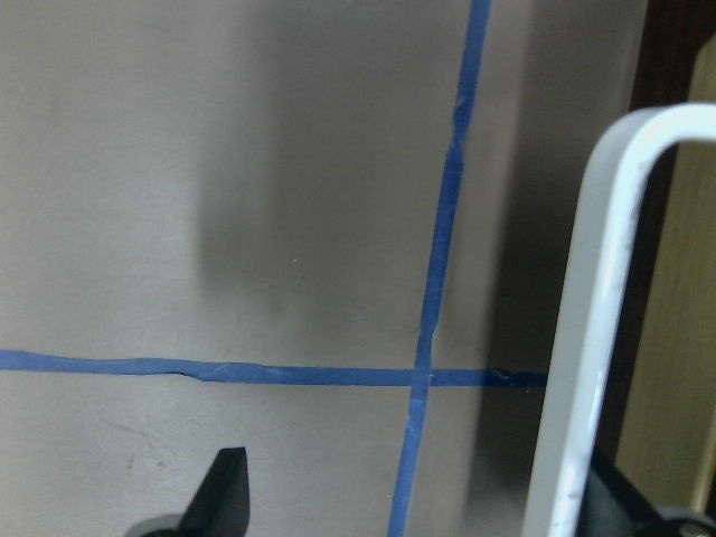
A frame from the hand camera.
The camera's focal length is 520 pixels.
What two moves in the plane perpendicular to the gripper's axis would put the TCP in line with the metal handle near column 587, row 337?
It needs 54 millimetres right and 39 millimetres up.

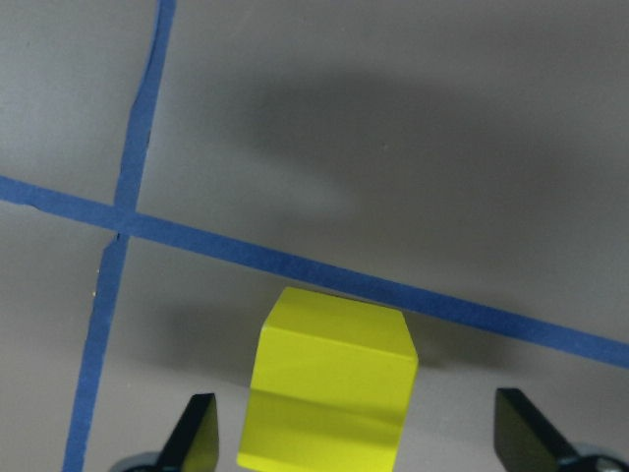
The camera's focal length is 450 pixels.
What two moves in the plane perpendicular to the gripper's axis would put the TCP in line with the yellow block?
It needs 9 millimetres left and 14 millimetres up.

